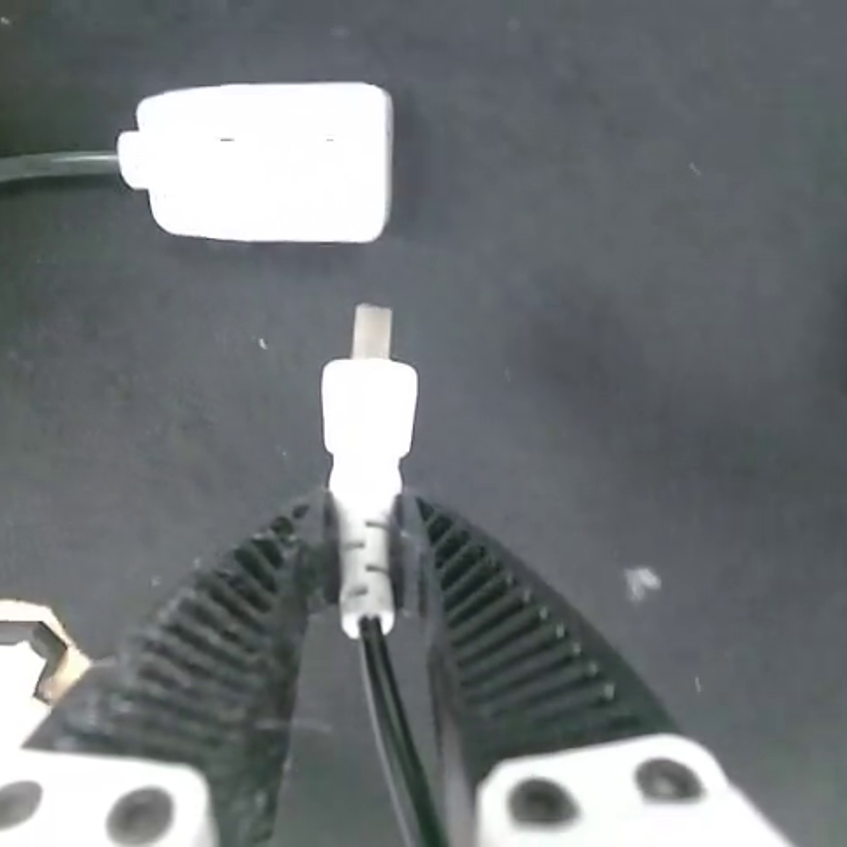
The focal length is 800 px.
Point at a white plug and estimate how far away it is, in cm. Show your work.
Location: (235, 163)
Opposite edges: (120, 162), (390, 162)
Apparent span = 390 - 120 = 270 px
True span ≈ 5.8 cm
Depth = focal length · true span / apparent span = 800 · 5.8 / 270 = 17.2 cm
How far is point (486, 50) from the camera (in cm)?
17.1
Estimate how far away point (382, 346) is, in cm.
13.8
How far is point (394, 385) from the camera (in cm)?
13.2
